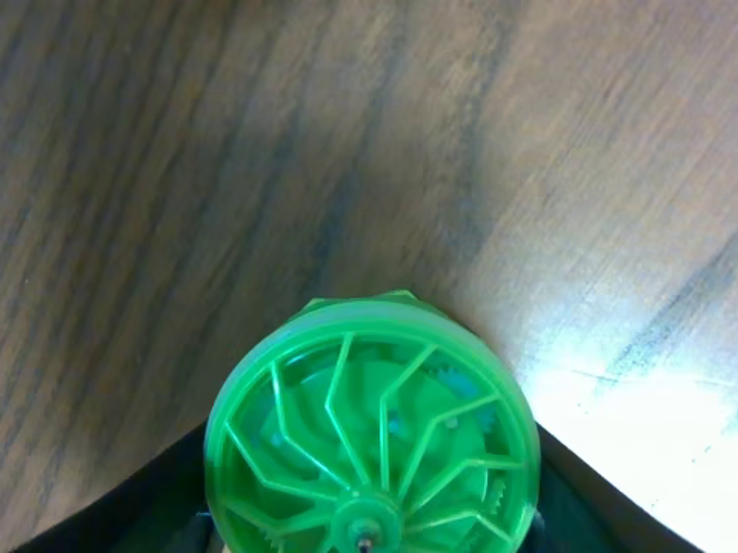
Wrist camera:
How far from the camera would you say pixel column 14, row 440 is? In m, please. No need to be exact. 0.10 meters from the camera.
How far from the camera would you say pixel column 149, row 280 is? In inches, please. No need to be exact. It's 4 inches away.
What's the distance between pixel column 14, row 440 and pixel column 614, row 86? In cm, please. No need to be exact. Best guess: 13 centimeters.
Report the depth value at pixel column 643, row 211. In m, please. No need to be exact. I'd say 0.09 meters.
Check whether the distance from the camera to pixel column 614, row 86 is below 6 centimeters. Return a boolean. false
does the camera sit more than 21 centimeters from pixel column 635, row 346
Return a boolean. false
